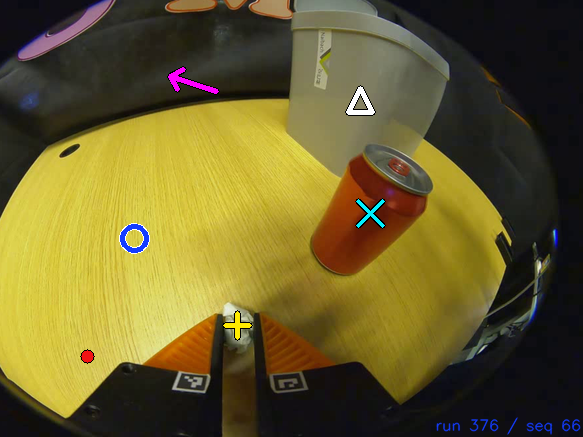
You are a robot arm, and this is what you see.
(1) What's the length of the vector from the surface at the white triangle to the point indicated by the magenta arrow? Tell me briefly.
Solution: Somewhere around 0.400 meters.
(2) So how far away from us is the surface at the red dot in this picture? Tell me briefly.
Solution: Looks like 0.071 meters.
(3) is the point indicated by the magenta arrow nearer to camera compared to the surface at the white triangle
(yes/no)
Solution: no
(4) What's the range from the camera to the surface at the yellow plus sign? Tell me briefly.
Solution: About 0.122 meters from the camera.
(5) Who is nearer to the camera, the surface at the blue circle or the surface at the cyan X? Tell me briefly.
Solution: Looks like the surface at the cyan X.
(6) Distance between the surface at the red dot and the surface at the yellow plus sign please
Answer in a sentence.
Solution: It's about 0.139 meters.
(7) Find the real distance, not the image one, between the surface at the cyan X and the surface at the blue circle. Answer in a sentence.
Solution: That's roughly 0.203 meters.
